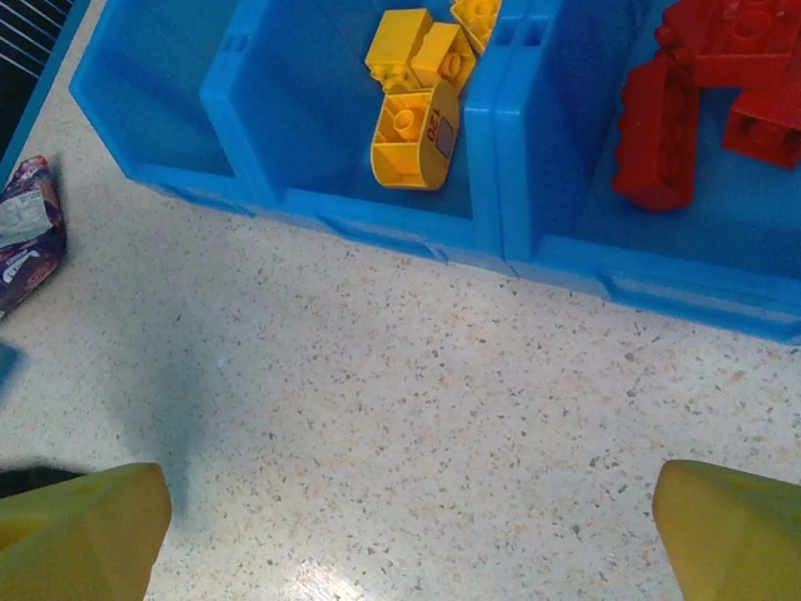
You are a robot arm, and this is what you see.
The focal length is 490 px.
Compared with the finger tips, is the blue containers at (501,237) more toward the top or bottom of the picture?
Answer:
Top
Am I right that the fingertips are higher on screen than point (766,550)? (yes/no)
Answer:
Yes
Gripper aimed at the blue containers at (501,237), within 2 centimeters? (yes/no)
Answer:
No
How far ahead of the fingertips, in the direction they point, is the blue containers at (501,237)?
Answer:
13.0 centimeters
